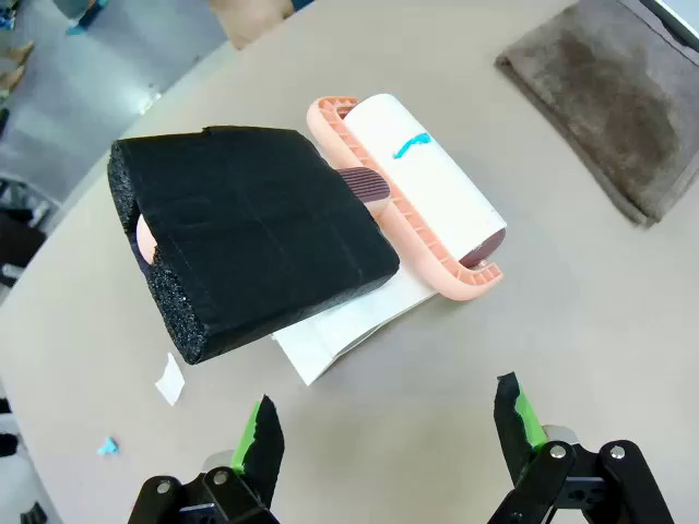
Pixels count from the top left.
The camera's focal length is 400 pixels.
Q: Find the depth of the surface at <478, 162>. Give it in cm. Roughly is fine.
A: I'd say 25 centimetres.
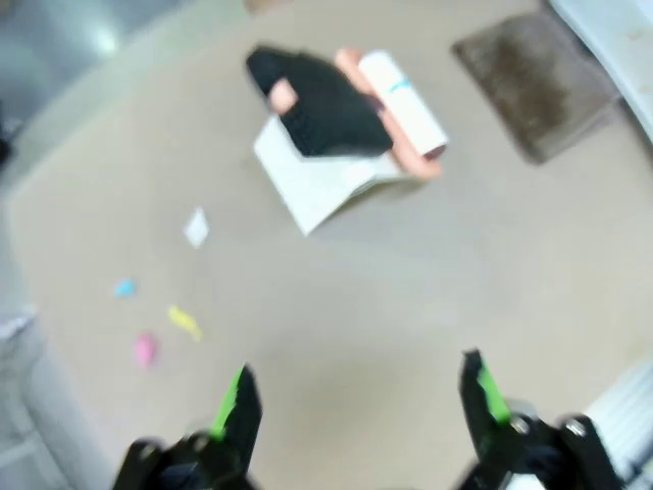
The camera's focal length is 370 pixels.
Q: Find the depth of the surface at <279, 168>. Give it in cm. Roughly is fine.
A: I'd say 33 centimetres.
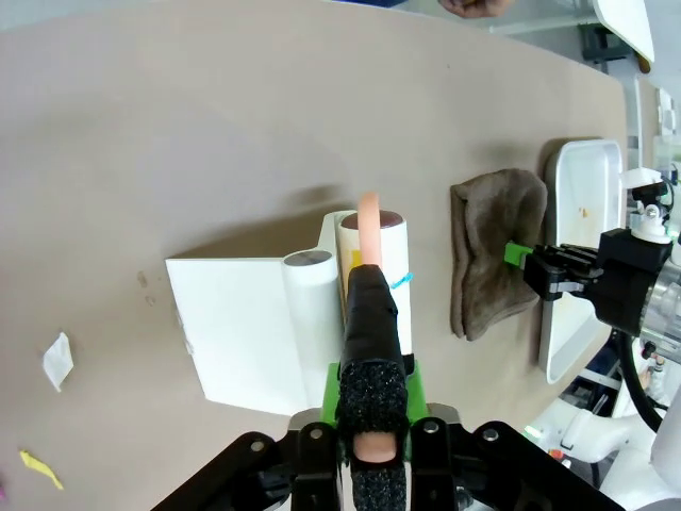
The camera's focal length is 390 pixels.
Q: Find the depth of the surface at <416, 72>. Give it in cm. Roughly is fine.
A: I'd say 30 centimetres.
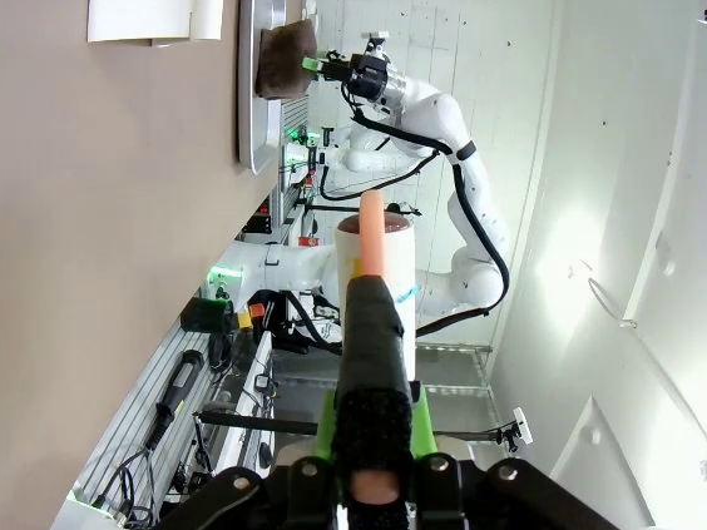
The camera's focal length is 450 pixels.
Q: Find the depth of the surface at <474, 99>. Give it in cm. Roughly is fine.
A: I'd say 358 centimetres.
